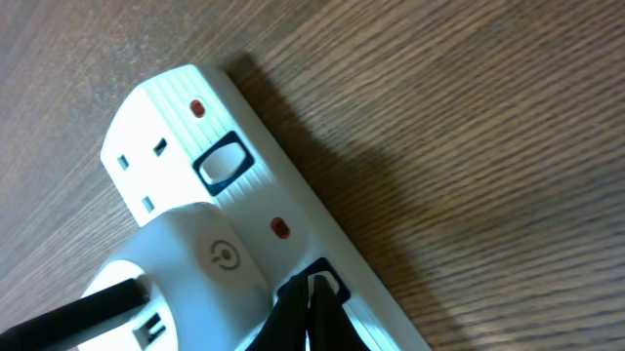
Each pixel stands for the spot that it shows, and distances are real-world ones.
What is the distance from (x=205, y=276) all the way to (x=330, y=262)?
0.04m

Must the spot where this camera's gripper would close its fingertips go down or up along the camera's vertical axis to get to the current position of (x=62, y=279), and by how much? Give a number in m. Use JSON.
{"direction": "down", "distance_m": 0.039}

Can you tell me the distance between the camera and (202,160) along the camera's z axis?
11.5 cm

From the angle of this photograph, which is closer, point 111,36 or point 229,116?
point 229,116

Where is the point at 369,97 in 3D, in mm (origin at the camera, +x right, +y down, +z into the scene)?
(20, -26, 107)

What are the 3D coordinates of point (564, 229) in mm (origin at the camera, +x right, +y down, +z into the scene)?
(71, 15, 87)

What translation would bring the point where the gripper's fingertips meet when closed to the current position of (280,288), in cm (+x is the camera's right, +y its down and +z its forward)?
(-0.9, 0.2, 0.9)

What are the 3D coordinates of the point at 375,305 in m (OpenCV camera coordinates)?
(0.021, 0.042, 0.101)

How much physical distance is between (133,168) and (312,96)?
81mm

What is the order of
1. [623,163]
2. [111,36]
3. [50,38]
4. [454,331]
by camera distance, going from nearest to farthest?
[623,163], [454,331], [111,36], [50,38]

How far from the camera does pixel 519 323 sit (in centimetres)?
9.4

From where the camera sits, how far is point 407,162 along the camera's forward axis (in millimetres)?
104

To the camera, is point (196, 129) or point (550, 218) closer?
point (550, 218)

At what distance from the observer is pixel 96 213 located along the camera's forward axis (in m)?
0.19

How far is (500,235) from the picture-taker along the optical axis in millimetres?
94

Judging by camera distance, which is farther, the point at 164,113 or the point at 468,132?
the point at 164,113

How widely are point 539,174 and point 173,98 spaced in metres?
0.12

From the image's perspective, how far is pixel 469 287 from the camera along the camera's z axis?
0.328 feet

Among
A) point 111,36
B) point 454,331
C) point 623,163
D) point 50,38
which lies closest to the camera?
point 623,163

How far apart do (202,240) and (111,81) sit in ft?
0.41

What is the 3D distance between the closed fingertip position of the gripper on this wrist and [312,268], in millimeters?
8

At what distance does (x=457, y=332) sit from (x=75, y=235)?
0.23m

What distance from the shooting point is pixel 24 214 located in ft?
0.78

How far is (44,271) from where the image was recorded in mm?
233

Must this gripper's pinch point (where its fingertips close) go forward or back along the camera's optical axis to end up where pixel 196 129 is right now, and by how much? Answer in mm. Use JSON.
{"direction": "forward", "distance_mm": 22}

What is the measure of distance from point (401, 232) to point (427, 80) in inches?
1.99

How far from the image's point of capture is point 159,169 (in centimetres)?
12.4
